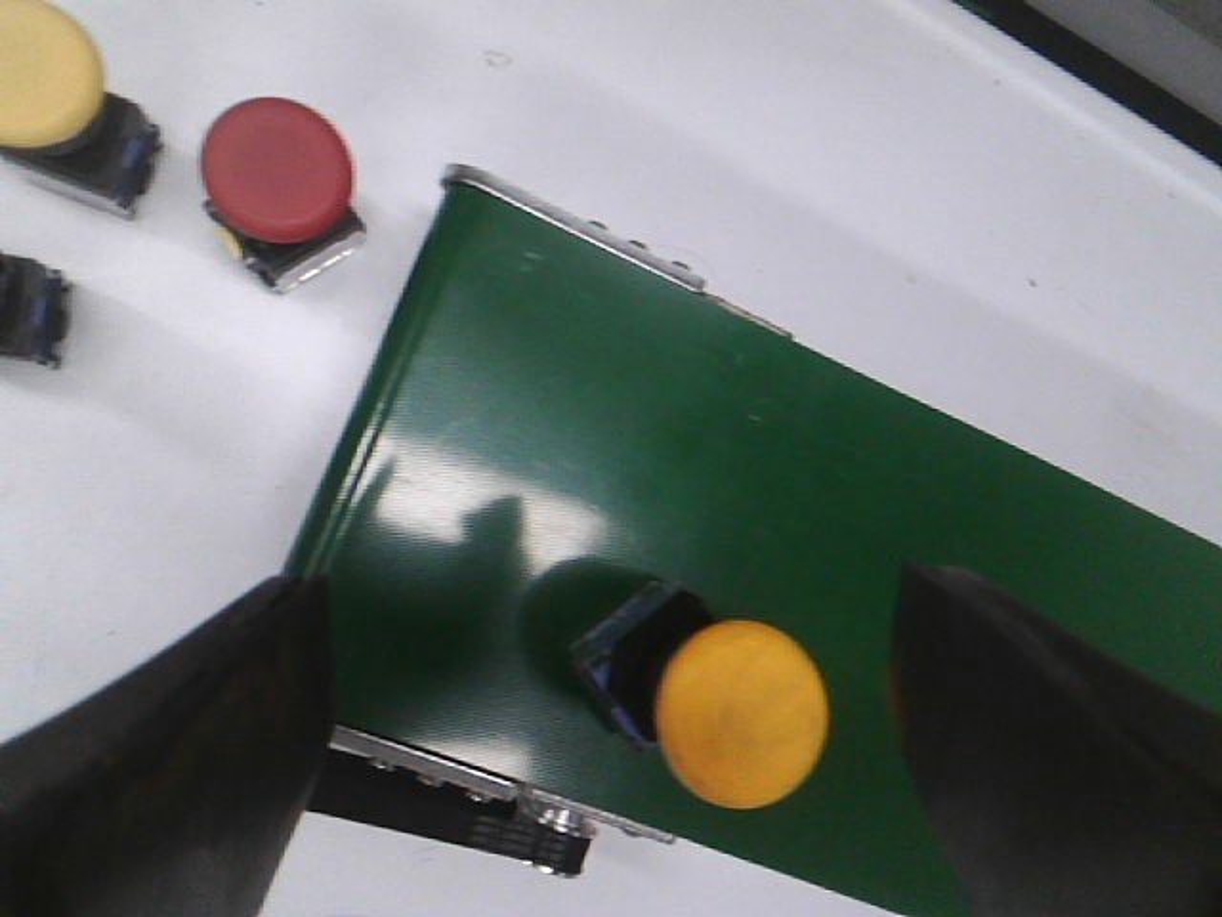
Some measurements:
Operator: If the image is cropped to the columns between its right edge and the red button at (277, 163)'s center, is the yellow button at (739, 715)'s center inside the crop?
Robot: yes
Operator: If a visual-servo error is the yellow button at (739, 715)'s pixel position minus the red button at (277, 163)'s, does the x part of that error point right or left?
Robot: right
